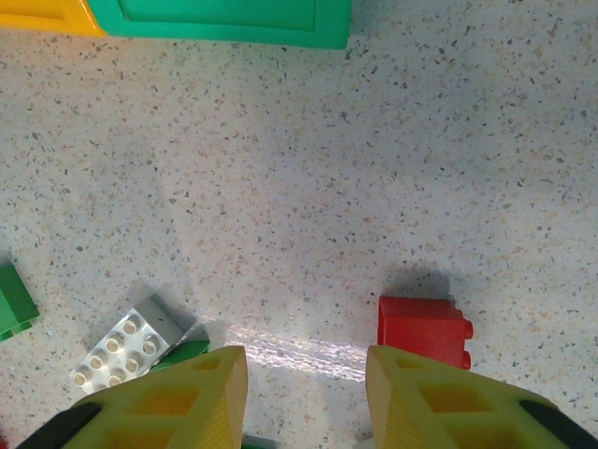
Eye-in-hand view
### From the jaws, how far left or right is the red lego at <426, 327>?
Right by 5.9 centimeters

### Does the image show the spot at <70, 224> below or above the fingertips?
Above

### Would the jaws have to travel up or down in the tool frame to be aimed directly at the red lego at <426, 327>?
Down

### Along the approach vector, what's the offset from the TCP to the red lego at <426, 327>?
6.8 centimeters

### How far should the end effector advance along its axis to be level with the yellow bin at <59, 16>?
12.9 centimeters

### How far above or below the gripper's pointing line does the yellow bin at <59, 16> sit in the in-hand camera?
Up by 8.6 centimeters

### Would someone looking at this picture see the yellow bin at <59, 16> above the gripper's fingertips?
Yes

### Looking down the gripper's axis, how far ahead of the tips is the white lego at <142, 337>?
9.1 centimeters

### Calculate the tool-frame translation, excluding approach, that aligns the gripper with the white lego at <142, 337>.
Left by 9.3 centimeters / down by 7.6 centimeters

